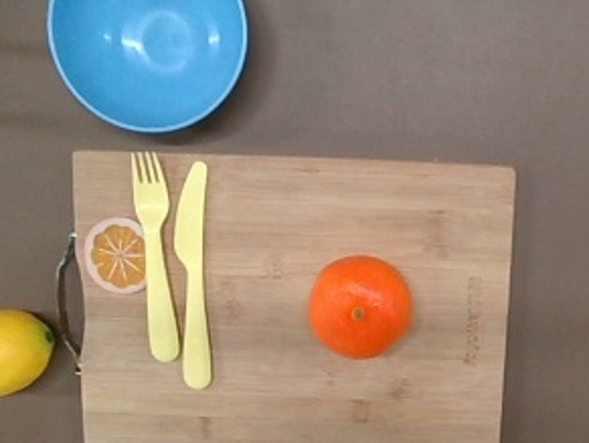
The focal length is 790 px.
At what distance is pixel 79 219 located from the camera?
2.041 feet

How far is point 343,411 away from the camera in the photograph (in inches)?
23.91

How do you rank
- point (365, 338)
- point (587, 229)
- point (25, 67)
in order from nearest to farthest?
point (365, 338) → point (587, 229) → point (25, 67)

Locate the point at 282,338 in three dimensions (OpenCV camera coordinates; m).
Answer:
(-0.009, 0.091, 0.609)

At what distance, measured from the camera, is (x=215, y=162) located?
60.2cm

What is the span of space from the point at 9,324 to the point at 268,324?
0.624 ft

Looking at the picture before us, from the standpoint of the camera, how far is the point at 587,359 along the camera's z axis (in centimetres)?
58.5

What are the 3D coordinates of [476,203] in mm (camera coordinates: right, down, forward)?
(136, -14, 576)

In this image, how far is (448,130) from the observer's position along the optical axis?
1.925 ft

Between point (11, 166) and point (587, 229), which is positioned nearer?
point (587, 229)

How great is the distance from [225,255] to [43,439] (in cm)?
22.0

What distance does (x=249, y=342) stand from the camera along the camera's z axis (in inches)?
24.13

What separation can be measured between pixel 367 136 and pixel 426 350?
0.169 meters

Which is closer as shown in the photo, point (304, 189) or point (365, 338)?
point (365, 338)

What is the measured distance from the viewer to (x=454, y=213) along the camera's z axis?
0.580 metres

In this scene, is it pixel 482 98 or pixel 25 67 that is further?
pixel 25 67

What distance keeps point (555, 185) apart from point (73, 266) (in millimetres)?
376

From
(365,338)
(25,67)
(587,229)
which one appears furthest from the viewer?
(25,67)

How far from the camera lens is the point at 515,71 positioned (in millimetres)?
575

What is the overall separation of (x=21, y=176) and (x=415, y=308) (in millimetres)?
317

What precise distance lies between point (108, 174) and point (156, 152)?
0.128 ft

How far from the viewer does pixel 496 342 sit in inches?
23.00

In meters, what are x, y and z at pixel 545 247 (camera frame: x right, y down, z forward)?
(0.192, 0.020, 0.583)
